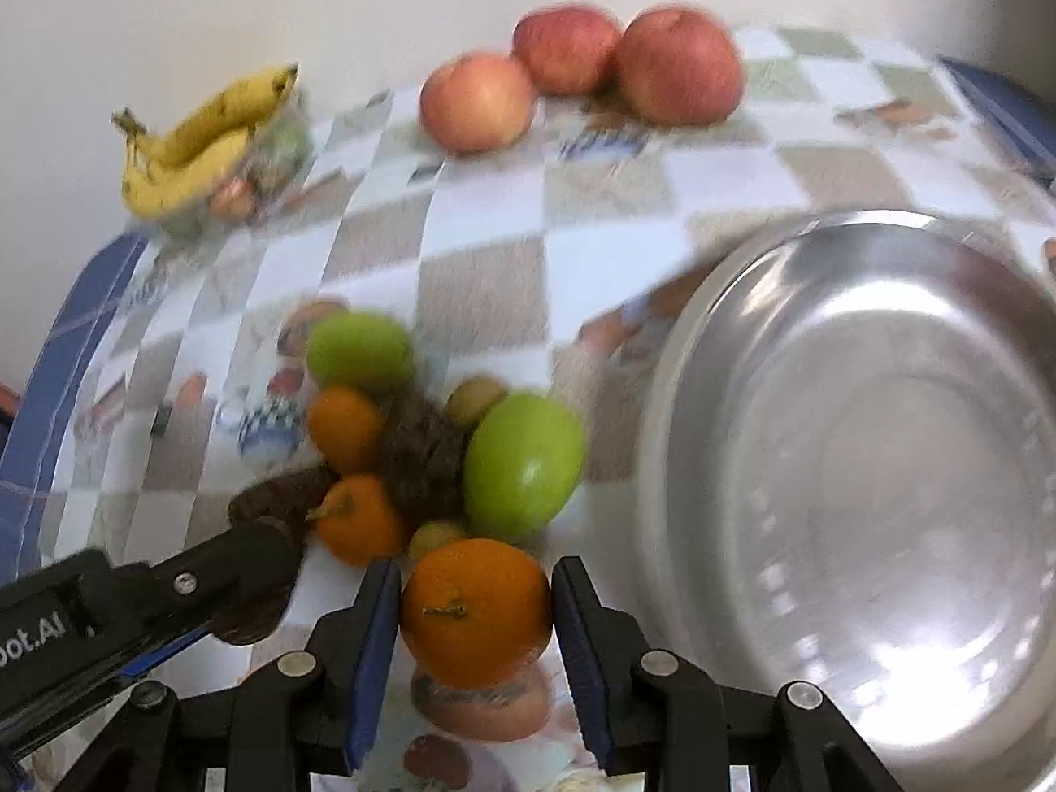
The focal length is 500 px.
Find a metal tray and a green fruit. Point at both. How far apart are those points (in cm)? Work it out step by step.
Metal tray: at (881, 506), depth ≈ 12.7 cm
Green fruit: at (524, 458), depth ≈ 15.0 cm
Difference across the image ≈ 12.6 cm
Depth difference = 15.0 - 12.7 = 2.3 cm
Straight-line distance = sqrt(difference across the image^2 + depth difference^2) = sqrt(12.6^2 + 2.3^2) = 12.8 cm
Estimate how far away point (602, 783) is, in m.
0.13
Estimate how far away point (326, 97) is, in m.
0.37
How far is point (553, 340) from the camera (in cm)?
20.0
